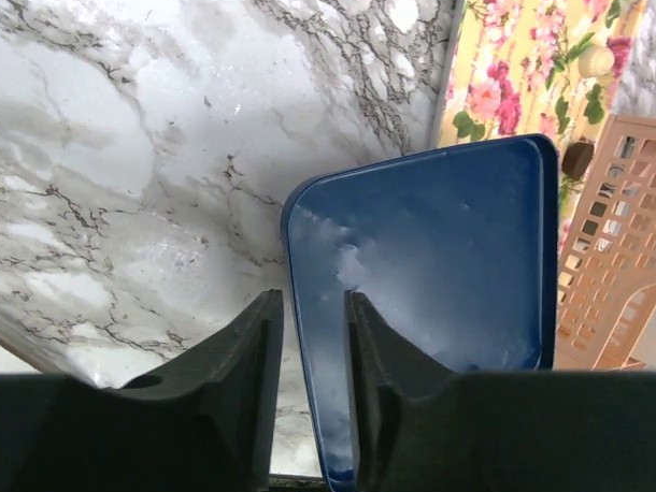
If you measured from the camera, would the point at (379, 199) or the point at (361, 119) be closer?
the point at (379, 199)
The point at (412, 140) from the point at (361, 119), distance?
approx. 4.9 cm
How far away from the viewer does the point at (99, 0) sit?
approx. 19.1 cm
What distance is the point at (412, 140) from the camera at?
approx. 31.1 cm
distance from camera to the point at (485, 301)?
approx. 27.4 cm
how far is it the point at (164, 373) to the point at (485, 301)
approx. 23.8 cm
I'd like to know the distance between the point at (220, 56) and the point at (379, 199).
approx. 11.5 cm
